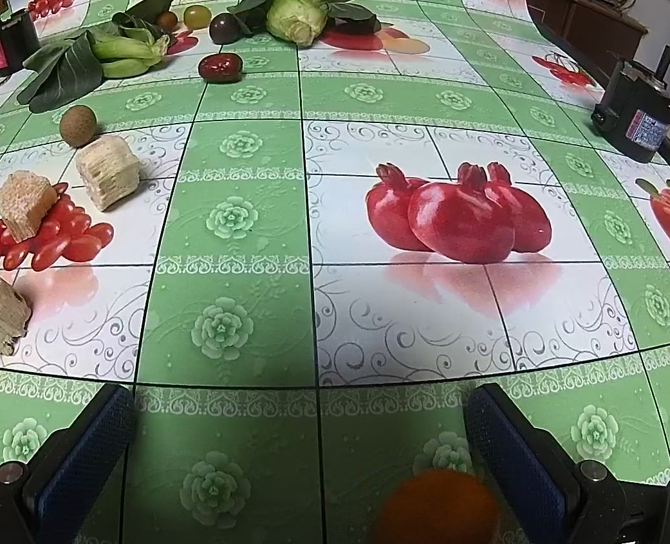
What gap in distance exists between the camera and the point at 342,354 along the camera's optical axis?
4.89 inches

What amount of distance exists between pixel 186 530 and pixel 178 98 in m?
0.222

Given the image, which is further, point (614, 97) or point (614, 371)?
point (614, 97)

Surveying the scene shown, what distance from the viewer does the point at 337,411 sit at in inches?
4.45

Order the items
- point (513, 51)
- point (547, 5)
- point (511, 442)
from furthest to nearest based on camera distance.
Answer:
point (547, 5) > point (513, 51) > point (511, 442)

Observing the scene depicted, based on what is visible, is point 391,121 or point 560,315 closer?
point 560,315

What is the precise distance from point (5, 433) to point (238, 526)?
87 mm

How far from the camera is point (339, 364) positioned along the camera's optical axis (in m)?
0.122

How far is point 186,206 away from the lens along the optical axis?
15.6 cm

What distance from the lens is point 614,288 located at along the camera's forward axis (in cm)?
14.9

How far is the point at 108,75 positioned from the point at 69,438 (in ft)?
0.845

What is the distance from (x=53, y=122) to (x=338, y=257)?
0.212m

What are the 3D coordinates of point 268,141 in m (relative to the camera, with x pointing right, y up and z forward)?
(-0.032, 0.064, 0.185)

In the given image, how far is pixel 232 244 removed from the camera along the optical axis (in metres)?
0.146

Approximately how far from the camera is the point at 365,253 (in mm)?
148

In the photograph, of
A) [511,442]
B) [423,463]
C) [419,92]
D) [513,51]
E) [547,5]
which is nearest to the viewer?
[511,442]

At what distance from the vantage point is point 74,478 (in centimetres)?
6.5

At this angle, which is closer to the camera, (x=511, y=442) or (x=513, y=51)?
(x=511, y=442)

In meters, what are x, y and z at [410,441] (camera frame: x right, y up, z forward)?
(0.023, -0.050, 0.109)

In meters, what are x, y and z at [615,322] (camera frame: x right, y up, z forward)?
(0.122, -0.021, 0.139)

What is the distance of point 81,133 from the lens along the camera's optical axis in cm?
17.0

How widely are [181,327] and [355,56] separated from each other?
0.757ft
